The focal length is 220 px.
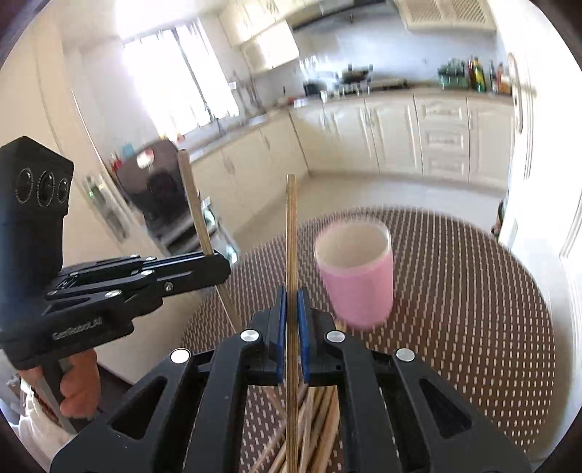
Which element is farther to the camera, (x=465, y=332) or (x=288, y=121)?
(x=288, y=121)

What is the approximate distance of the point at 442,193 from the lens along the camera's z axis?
4.082 feet

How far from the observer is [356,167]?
1.708m

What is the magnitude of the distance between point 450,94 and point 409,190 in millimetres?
736

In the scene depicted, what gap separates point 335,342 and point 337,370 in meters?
0.011

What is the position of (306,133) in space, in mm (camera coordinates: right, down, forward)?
(127, -873, 1746)

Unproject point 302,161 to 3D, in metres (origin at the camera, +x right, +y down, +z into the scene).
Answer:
(0.102, -0.674, 1.915)

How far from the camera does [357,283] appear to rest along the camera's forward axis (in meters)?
0.198

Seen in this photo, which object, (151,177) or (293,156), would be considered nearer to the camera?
(151,177)

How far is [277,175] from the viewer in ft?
5.753

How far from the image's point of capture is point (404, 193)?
4.559ft

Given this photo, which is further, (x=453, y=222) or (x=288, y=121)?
(x=288, y=121)

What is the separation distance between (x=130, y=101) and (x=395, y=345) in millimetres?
1895

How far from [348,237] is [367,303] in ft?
0.236

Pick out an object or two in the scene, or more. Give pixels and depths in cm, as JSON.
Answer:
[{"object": "pink cup", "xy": [358, 280], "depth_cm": 19.5}, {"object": "dotted brown counter", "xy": [473, 291], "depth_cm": 20.3}]

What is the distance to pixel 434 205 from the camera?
3.933ft

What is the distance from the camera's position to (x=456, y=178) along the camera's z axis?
1.199m

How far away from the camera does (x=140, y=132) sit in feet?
4.050
